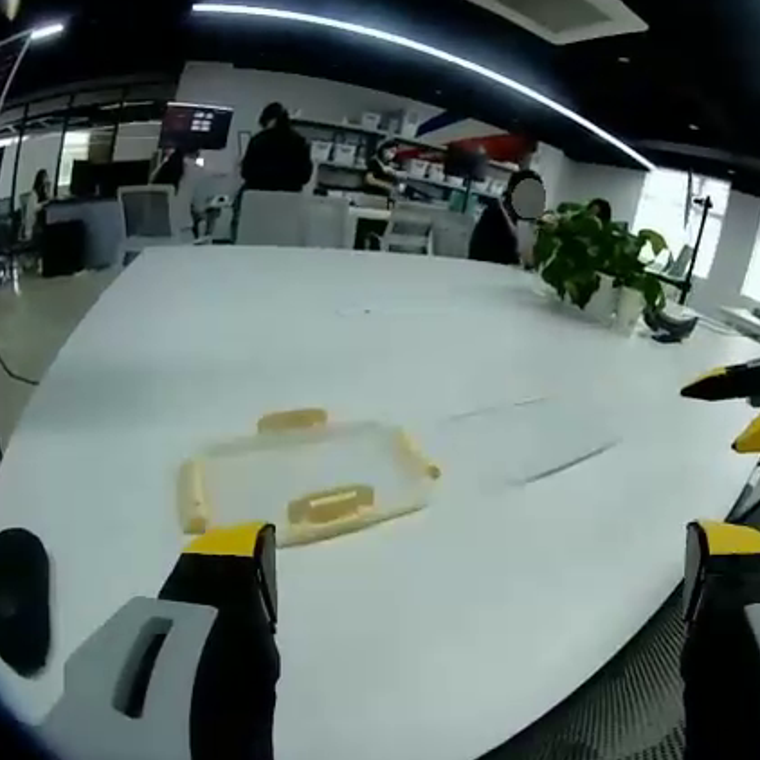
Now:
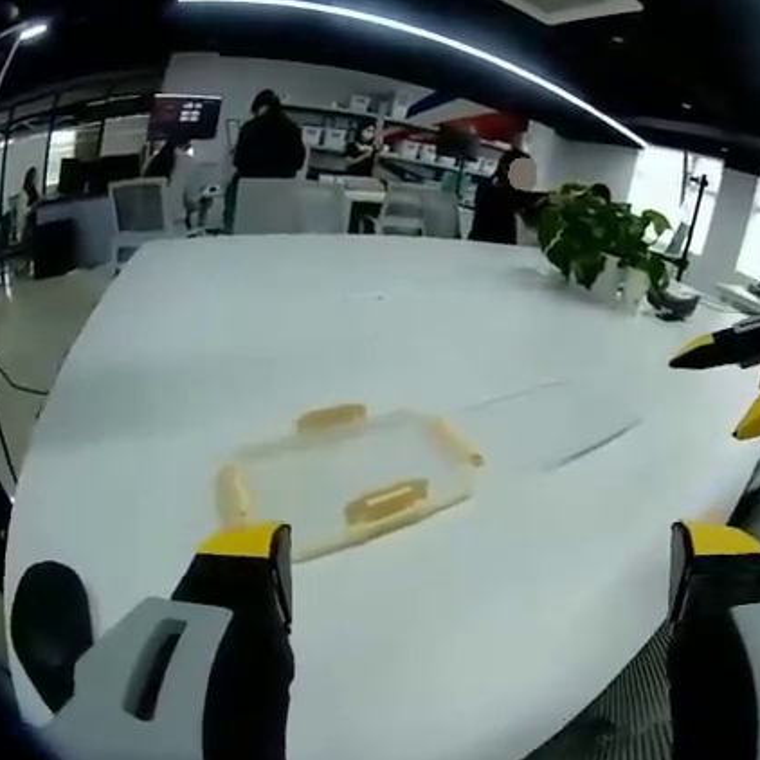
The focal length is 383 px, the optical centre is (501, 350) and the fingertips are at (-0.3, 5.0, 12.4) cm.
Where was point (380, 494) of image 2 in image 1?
[323, 496]
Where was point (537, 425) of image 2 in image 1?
[507, 441]
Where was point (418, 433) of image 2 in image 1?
[378, 442]
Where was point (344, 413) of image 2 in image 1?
[303, 417]
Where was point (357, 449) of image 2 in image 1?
[316, 453]
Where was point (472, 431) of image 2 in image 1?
[436, 443]
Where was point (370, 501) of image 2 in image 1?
[312, 502]
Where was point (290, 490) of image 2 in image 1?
[242, 485]
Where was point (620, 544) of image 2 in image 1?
[595, 561]
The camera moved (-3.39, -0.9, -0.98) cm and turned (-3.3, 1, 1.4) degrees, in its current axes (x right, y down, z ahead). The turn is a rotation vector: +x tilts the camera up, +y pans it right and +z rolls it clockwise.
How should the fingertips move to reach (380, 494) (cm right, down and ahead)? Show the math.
In image 1: (323, 496)
Lens distortion: too large to triangulate
Depth: about 21.7 cm
Right of the camera: about -7.5 cm
Down from the camera: about 8.9 cm
From the fingertips = (right, down, depth) - fingertips = (-7.5, 8.9, 21.7) - (-0.3, 5.0, 12.4) = (-7.2, 3.9, 9.3) cm
Between the fingers? no
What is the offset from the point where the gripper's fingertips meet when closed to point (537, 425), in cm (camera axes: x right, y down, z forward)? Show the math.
In image 1: (507, 441)
Lens distortion: small
With the camera's turn undone = (507, 441) rotated by (3.3, -1, -1.4) degrees = (502, 418)
Shift in x = 502 - 537 = -35 px
Pixels from centre = 502 - 501 = 1 px
Depth = (focal length * move right - pixels from centre * move ahead) / shift = (383 * (-3.39) - 1 * (-0.98)) / (-35) = (-1298.37 - (-0.98)) / (-35) = -1297.39 / (-35) = 37.1 cm
Right of the camera: about 3.6 cm
Down from the camera: about 7.5 cm
From the fingertips = (right, down, depth) - fingertips = (3.6, 7.5, 37.1) - (-0.3, 5.0, 12.4) = (3.9, 2.5, 24.7) cm
Between the fingers? no
